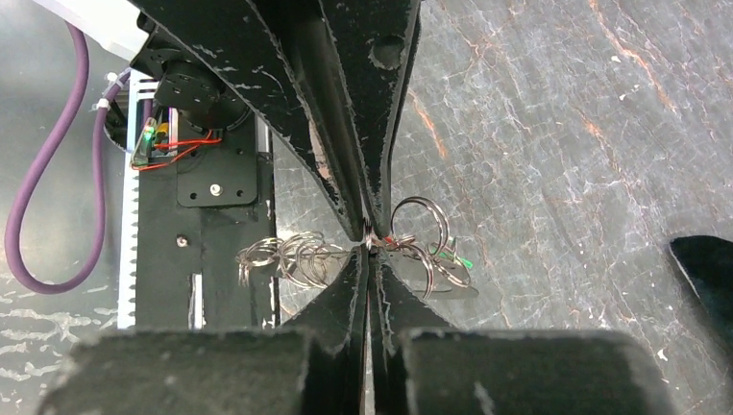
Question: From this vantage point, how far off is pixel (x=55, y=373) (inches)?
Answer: 12.9 in

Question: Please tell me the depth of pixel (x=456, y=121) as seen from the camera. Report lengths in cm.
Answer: 41.9 cm

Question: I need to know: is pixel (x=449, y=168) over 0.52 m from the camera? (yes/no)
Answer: no

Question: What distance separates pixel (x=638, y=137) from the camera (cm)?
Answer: 43.5 cm

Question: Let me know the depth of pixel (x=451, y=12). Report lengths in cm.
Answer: 45.1 cm

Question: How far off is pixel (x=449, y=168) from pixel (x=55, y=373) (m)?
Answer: 0.375 m

